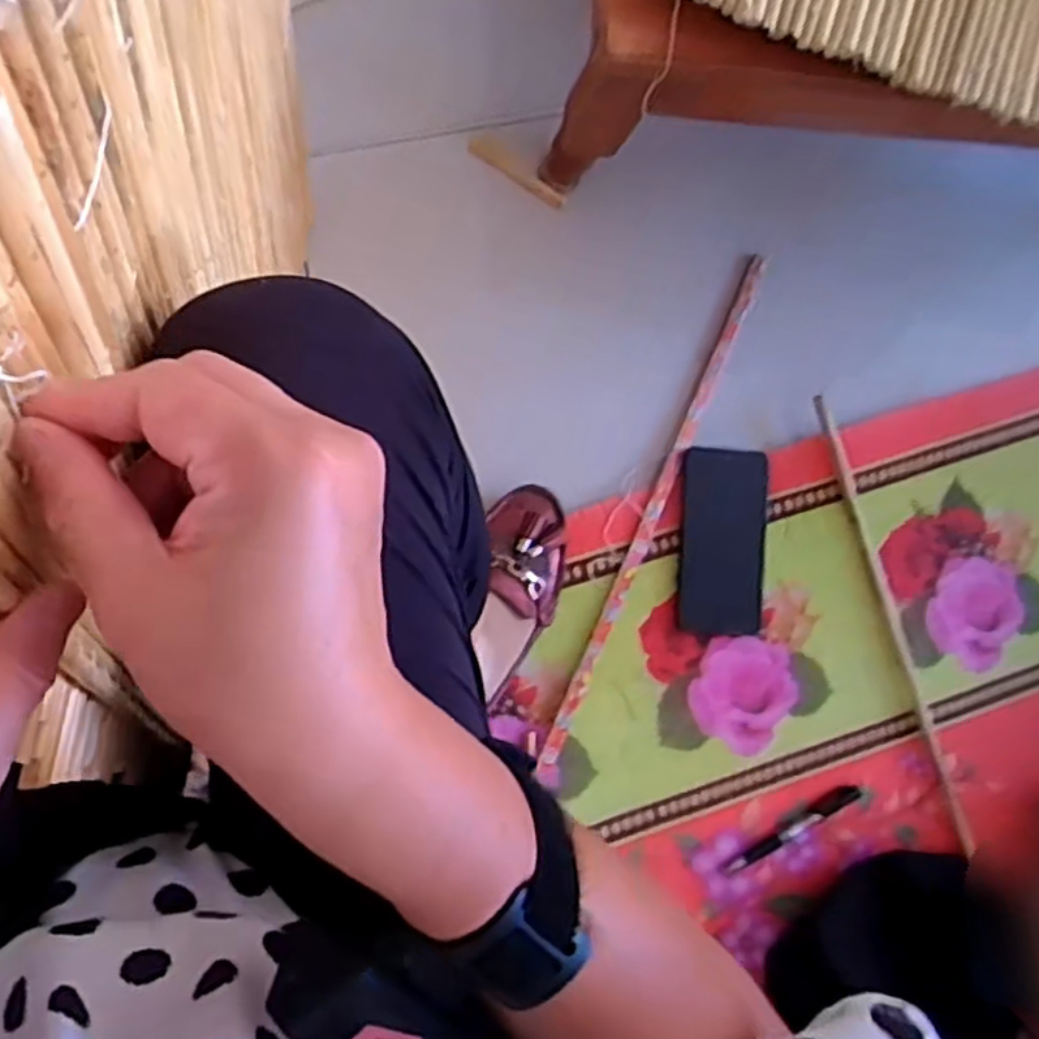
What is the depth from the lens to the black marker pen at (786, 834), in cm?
73.6
